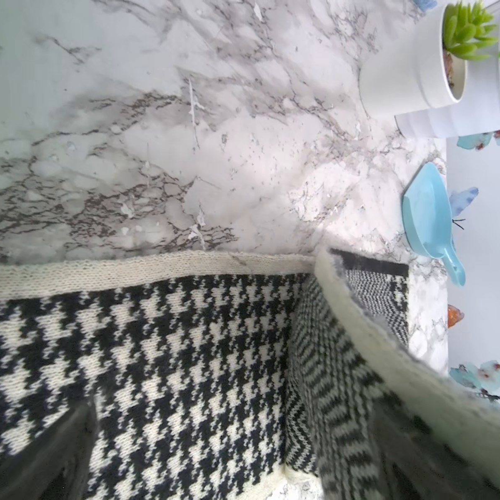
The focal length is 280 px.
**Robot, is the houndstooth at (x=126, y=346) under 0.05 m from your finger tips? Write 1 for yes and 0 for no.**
0

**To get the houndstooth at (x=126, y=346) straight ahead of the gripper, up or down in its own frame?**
down

